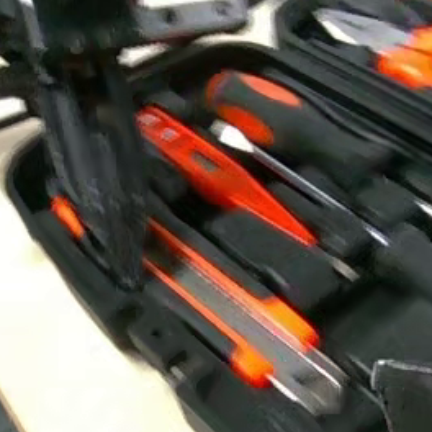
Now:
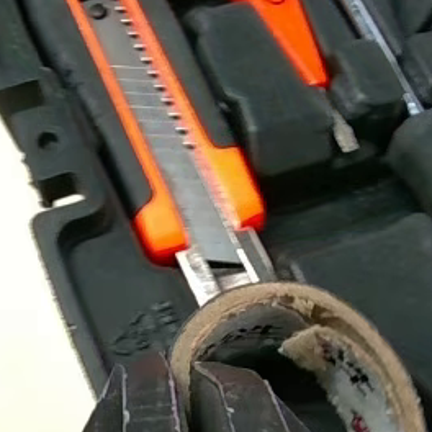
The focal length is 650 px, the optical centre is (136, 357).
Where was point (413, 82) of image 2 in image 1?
[369, 221]
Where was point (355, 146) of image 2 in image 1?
[353, 272]
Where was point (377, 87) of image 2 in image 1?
[349, 232]
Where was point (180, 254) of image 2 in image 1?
[272, 377]
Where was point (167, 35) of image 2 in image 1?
[197, 244]
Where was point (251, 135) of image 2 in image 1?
[284, 288]
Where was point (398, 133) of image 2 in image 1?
[377, 255]
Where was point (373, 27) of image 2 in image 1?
[327, 196]
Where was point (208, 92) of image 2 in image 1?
[242, 270]
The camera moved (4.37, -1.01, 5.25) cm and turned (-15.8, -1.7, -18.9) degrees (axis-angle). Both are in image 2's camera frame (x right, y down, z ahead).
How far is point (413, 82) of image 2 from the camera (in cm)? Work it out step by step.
In image 1: (369, 221)
Lens distortion: small
Without the rotation = (369, 221) rotated by (15.8, 1.7, 18.9) degrees = (478, 117)
Parallax in x = 478 − 413 = 65 px
Pixels from centre = 478 − 136 = 342 px
Depth = (focal length × move right − pixels from centre × move ahead) / parallax = (650 × 4.37 − 342 × 5.25) / 65 = (2840.5 − 1795.5) / 65 = 1045 / 65 = 16.1 cm
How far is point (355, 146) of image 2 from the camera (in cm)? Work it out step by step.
In image 1: (353, 272)
Lens distortion: small
Without the rotation = (353, 272) rotated by (15.8, 1.7, 18.9) degrees = (436, 166)
Parallax in x = 436 − 355 = 81 px
Pixels from centre = 436 − 136 = 300 px
Depth = (focal length × move right − pixels from centre × move ahead) / parallax = (650 × 4.37 − 300 × 5.25) / 81 = (2840.5 − 1575) / 81 = 1265.5 / 81 = 15.6 cm
